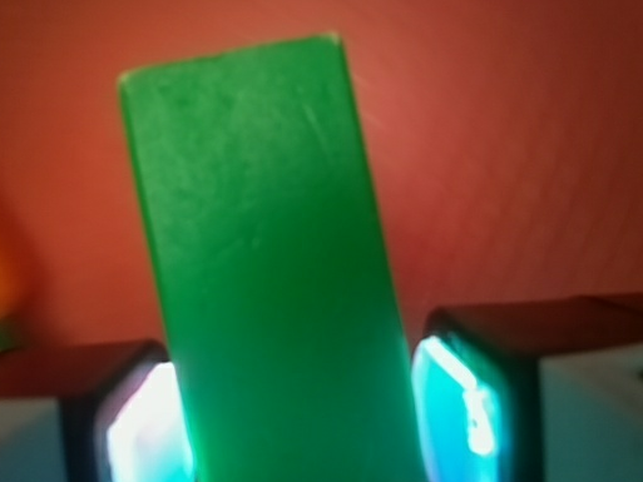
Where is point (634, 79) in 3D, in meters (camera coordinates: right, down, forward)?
(0.087, -0.044, 0.109)

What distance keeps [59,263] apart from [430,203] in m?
0.110

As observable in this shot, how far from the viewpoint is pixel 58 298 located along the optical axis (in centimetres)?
12.0

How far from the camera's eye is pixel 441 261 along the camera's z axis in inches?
4.61

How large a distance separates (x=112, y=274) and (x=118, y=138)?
0.040m

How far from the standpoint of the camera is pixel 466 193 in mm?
114

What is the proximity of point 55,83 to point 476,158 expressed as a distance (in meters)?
0.121

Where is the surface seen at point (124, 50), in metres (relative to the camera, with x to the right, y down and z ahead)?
(-0.055, -0.053, 0.108)

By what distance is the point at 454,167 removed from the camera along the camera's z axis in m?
0.113

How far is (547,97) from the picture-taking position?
4.33 inches

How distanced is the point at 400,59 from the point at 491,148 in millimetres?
35

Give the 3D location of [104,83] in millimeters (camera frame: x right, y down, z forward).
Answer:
(-61, -44, 110)

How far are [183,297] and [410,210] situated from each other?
0.069m

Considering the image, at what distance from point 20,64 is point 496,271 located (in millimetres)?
150

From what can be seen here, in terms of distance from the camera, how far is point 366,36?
10.8 cm

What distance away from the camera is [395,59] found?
10.9cm

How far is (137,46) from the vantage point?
0.108 meters

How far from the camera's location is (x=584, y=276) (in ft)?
0.385
